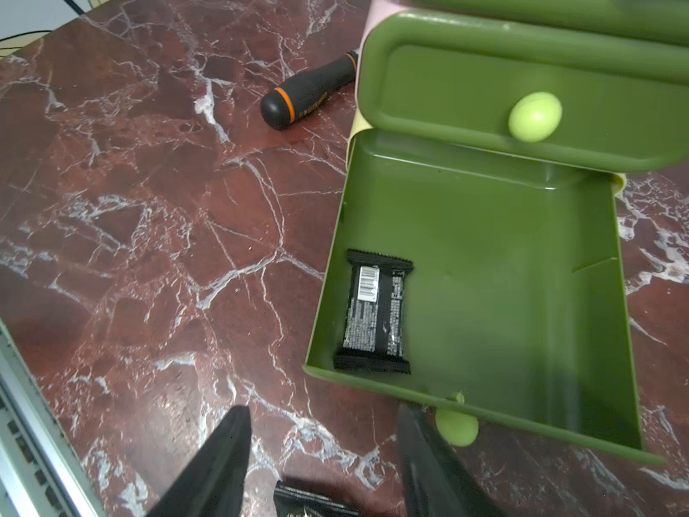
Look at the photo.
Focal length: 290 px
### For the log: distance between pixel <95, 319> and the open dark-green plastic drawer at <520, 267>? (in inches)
They're about 14.0 inches apart.

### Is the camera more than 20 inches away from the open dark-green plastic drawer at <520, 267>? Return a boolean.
False

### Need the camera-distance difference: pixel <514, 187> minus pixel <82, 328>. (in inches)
Around 2.3 inches deeper.

